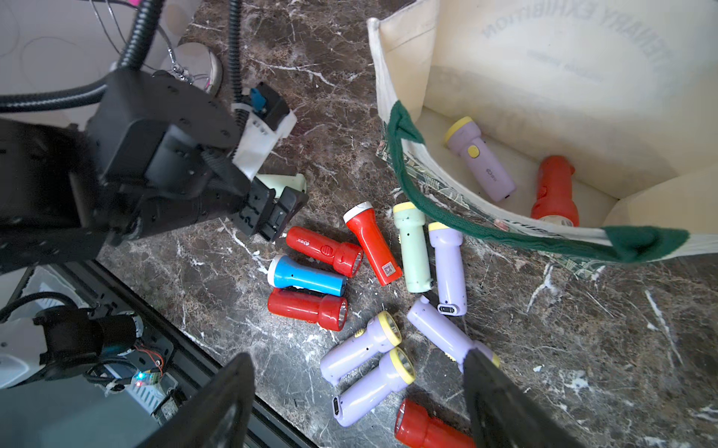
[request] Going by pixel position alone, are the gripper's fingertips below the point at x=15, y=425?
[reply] No
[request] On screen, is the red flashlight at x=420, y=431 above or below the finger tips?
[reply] Below
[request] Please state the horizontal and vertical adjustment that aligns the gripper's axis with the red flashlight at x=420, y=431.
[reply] Right by 7.6cm; down by 27.1cm
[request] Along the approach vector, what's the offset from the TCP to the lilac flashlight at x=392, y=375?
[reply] ~14.9cm
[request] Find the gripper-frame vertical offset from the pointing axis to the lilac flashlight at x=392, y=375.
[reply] Down by 22.7cm
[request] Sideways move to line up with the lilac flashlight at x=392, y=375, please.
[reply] Right by 4.4cm
